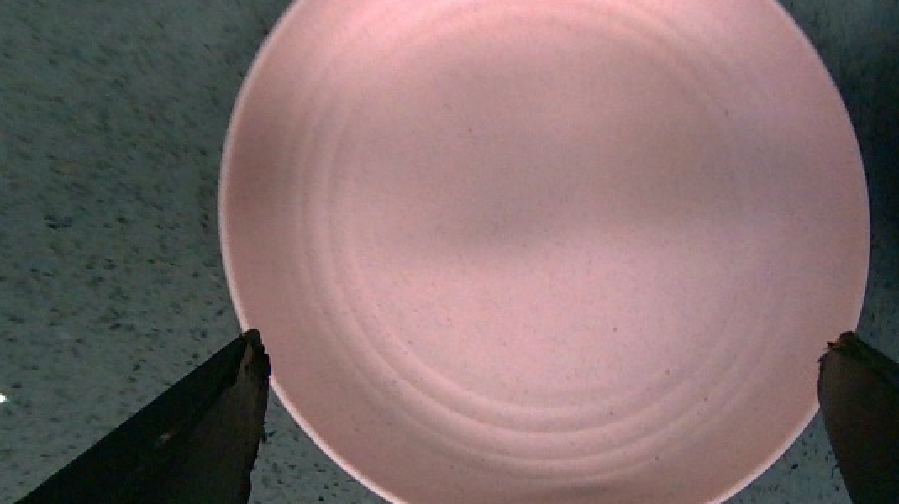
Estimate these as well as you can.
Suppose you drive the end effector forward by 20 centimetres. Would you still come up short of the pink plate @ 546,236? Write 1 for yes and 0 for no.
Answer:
0
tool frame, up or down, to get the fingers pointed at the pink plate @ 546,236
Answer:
Down.
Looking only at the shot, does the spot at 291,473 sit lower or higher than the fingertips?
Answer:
Lower.
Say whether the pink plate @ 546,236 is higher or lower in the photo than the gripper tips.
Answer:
Higher.
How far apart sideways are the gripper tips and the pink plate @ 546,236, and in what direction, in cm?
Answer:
1.5 centimetres right.
